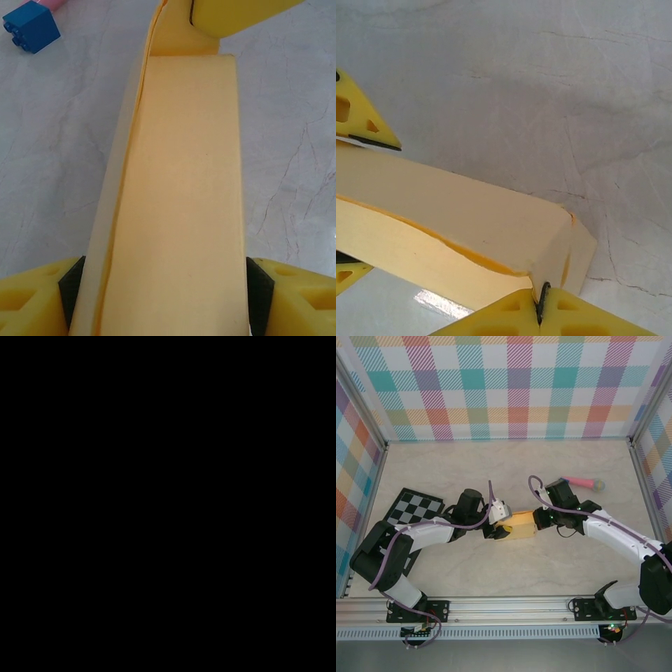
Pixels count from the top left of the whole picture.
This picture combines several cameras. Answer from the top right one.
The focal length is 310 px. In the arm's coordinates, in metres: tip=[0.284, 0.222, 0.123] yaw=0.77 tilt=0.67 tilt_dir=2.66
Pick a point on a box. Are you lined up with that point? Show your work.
Box: pixel (443, 214)
Where the gripper would land, going straight down: (578, 276)
Error right in the picture ≈ -0.029 m
Error up in the picture ≈ 0.029 m
Picture right, in the arm's axes = (cos(yaw), sin(yaw)) = (cos(0.77), sin(0.77)) = (0.718, 0.696)
Picture up, in the arm's axes = (-sin(yaw), cos(yaw)) = (-0.696, 0.718)
Move = error right × picture right + error up × picture up = -0.029 × (0.718, 0.696) + 0.029 × (-0.696, 0.718) = (-0.041, 0.001) m
New position = tip + move = (0.284, 0.222) + (-0.041, 0.001) = (0.243, 0.223) m
Length of the move = √((-0.041)² + 0.001²) = 0.041 m
Lined up (within 0.02 m)? 0.041 ≥ 0.02, so no
